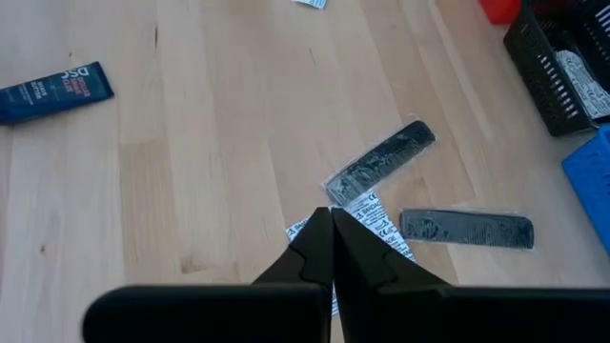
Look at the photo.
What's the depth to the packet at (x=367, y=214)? The depth is 28.8 cm.
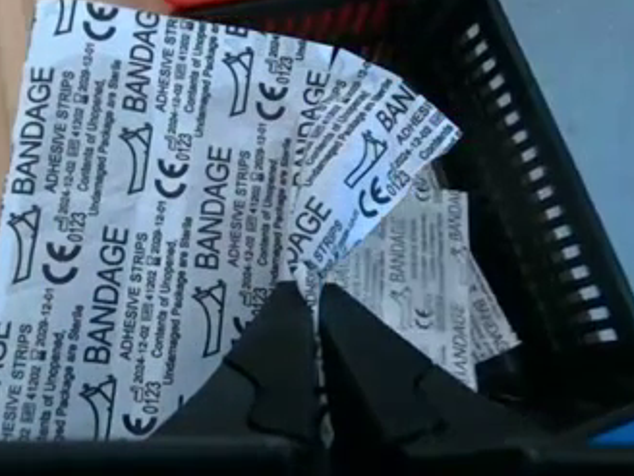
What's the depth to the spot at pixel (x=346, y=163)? The depth is 11.6 cm.
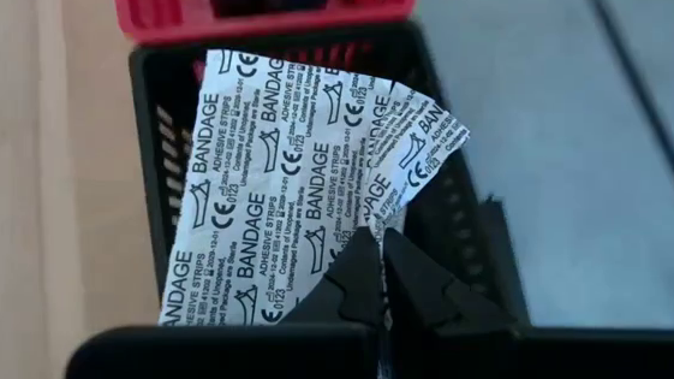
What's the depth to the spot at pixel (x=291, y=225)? The depth is 11.0 cm.
